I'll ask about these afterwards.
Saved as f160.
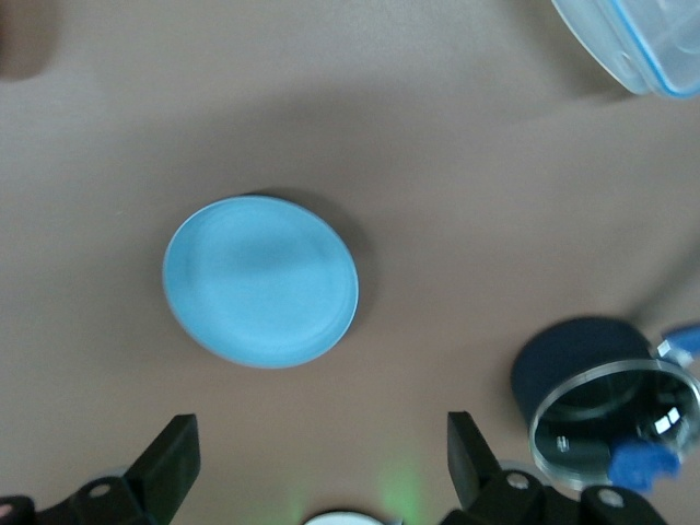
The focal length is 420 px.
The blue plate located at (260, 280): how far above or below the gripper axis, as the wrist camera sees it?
up: 0.4 inches
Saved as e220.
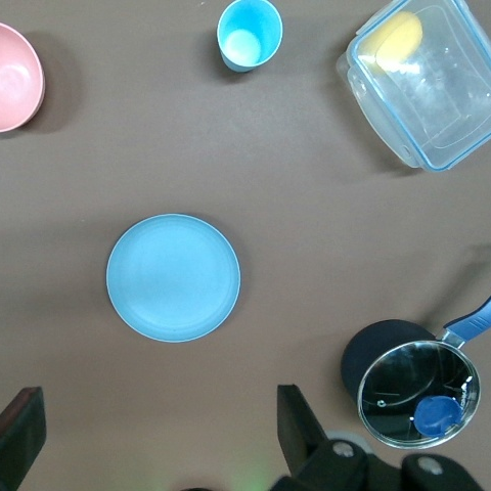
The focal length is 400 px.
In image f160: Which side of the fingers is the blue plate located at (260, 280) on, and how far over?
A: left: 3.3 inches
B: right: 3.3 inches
A
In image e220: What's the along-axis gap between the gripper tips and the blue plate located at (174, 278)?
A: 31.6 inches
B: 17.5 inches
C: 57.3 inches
B
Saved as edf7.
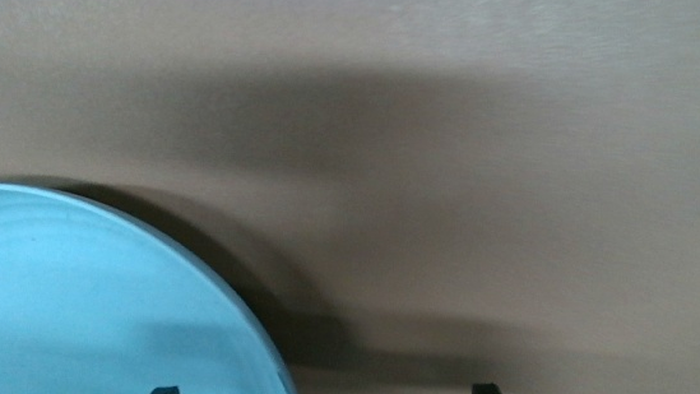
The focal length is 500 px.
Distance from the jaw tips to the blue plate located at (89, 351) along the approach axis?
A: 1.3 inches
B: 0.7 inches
A
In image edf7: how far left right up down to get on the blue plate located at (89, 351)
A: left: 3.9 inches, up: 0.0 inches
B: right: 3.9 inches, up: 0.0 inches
A
